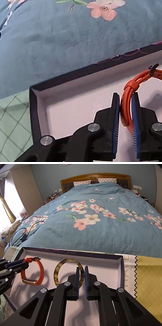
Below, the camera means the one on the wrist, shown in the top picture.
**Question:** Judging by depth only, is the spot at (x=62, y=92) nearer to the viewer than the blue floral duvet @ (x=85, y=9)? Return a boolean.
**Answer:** true

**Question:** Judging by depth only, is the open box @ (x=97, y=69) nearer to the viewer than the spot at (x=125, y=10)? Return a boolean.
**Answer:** true

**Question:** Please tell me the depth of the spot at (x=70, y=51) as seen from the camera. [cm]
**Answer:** 33.4

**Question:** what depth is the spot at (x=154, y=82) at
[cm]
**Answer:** 16.3

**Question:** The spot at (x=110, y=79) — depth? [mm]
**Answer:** 178

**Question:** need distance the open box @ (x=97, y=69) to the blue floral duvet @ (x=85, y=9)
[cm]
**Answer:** 24.8

